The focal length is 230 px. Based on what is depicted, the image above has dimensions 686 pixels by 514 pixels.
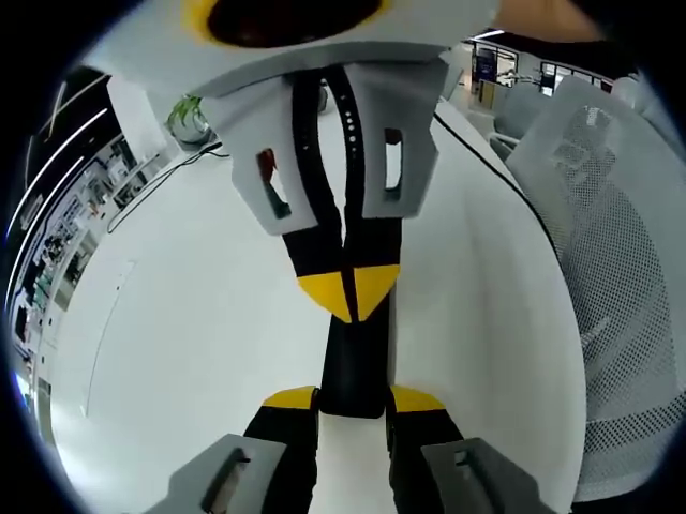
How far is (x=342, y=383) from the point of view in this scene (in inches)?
4.85

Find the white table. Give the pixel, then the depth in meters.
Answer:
(193, 353), 0.153 meters

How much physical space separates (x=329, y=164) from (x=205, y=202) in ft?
0.703

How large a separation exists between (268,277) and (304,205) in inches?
4.88

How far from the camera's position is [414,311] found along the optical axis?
6.18 inches

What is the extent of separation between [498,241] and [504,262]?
2.6 cm

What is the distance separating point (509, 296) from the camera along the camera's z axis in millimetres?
152

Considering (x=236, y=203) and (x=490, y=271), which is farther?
(x=236, y=203)

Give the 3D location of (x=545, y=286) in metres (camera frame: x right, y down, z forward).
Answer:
(0.169, 0.010, 0.150)

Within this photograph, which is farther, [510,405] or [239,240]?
[239,240]

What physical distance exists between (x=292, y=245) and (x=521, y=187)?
33.8cm

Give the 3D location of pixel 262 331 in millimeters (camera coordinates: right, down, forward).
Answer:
(-72, 43, 161)

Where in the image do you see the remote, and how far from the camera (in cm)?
(352,369), 12.6 cm

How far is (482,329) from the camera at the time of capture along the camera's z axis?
0.141m

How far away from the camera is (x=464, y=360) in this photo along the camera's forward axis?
0.431ft

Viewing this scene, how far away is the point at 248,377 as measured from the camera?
0.459 feet

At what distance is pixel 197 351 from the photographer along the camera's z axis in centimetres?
15.4

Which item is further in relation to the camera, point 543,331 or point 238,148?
point 543,331

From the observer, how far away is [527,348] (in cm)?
12.5
